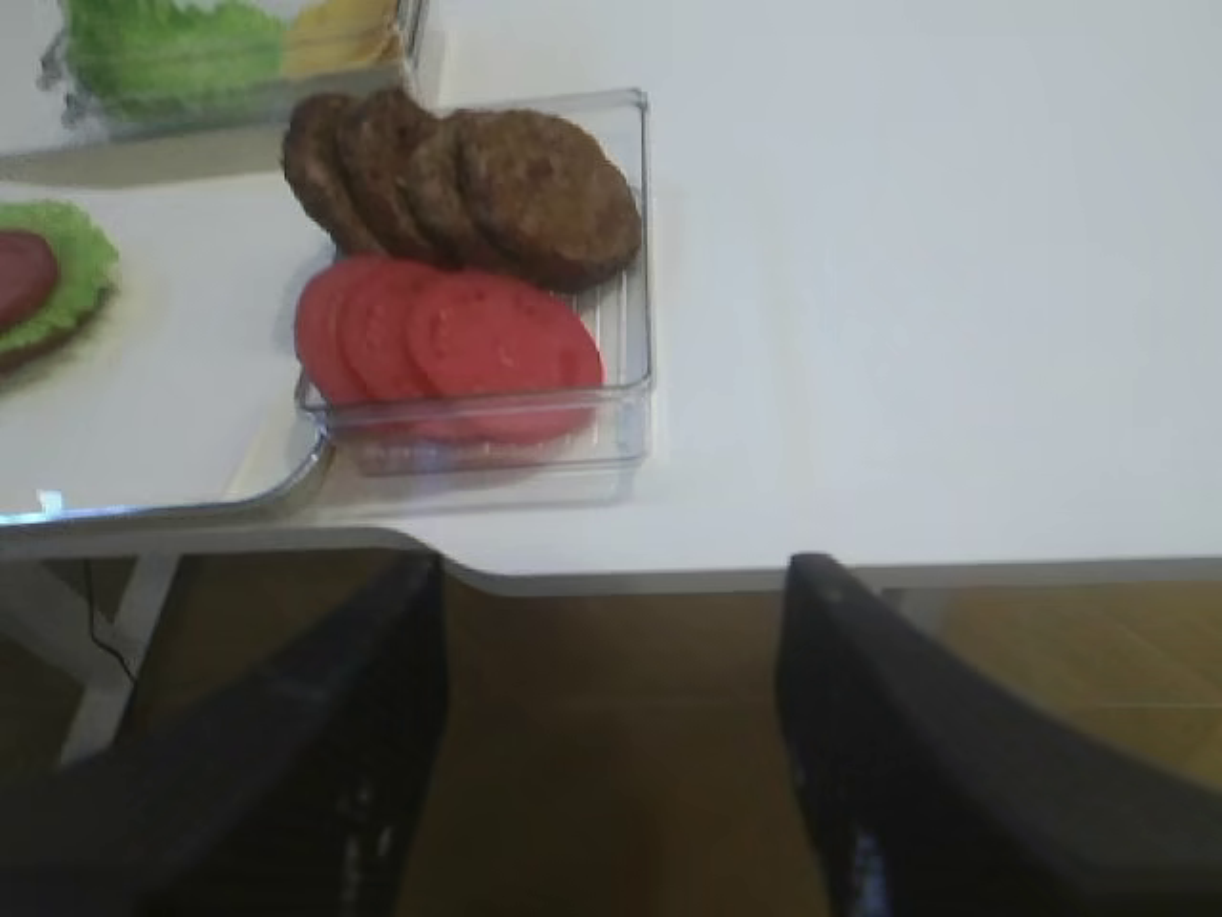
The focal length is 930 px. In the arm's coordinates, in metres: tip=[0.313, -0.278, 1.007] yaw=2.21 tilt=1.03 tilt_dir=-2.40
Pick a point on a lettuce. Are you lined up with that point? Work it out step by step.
Lettuce: pixel (86, 256)
Where the gripper would land if lowered straight down: (724, 905)
Error right in the picture: about -0.283 m
Error up in the picture: about 0.286 m
Picture right, in the arm's axes = (cos(yaw), sin(yaw)) = (cos(2.21), sin(2.21)) = (-0.597, 0.803)
Picture up, in the arm's axes = (-sin(yaw), cos(yaw)) = (-0.803, -0.597)
Move = error right * picture right + error up * picture up = -0.283 * (-0.597, 0.803) + 0.286 * (-0.803, -0.597) = (-0.061, -0.398) m
Target = tip + move = (0.313, -0.278) + (-0.061, -0.398) = (0.252, -0.676) m
Distance to move = sqrt((-0.061)^2 + (-0.398)^2) = 0.403 m
Lined up (within 0.02 m)? 0.403 >= 0.02, so no
